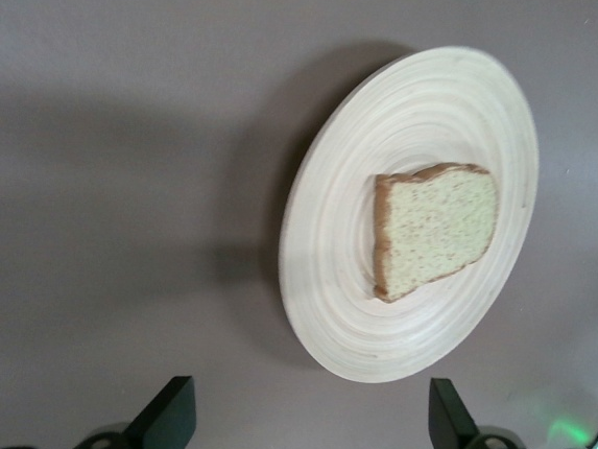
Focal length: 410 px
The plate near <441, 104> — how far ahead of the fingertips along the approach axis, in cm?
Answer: 19.0 cm
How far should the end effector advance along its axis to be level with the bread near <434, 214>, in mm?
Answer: 213 mm
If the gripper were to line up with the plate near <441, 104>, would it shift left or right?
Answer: right
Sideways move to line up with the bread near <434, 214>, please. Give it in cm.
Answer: right by 9.9 cm
